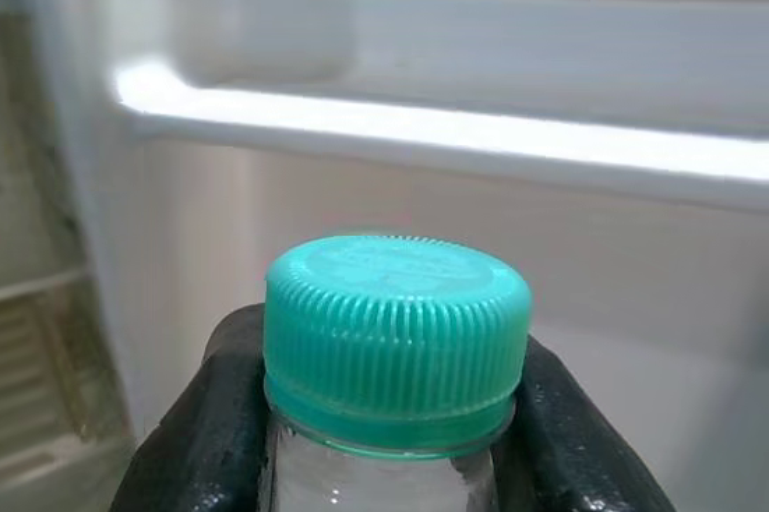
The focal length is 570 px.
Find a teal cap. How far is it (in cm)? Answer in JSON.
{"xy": [395, 329], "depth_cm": 5.7}
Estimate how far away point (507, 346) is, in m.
0.063
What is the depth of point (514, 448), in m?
0.067
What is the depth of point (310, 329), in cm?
6.0
